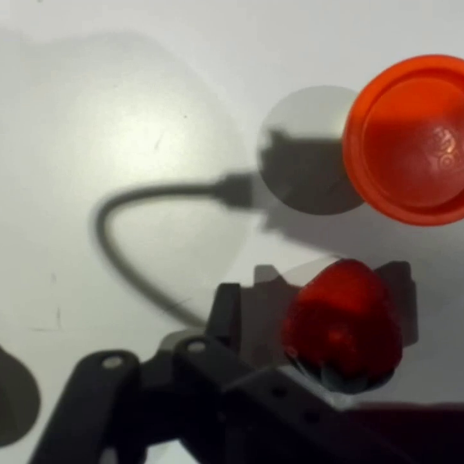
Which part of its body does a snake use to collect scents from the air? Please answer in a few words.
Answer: Its forked tongue
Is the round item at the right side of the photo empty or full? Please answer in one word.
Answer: Empty
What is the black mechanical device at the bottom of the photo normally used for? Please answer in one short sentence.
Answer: It is normally used for gripping and picking up objects.
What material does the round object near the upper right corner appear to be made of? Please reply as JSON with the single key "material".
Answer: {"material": "plastic"}
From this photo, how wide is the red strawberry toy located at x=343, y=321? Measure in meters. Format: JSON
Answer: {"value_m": 0.045}
